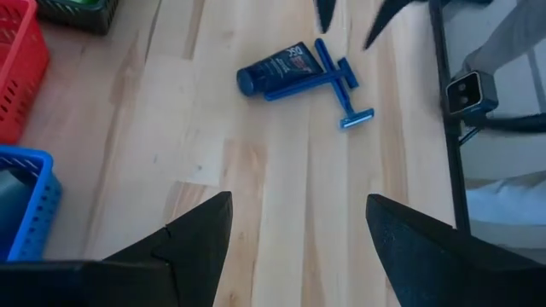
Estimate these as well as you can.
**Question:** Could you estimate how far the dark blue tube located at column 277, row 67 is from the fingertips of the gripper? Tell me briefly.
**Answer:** I'd put it at 21.0 centimeters.

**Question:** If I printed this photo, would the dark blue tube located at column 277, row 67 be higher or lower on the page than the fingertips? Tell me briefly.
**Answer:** The dark blue tube located at column 277, row 67 is higher in the photo.

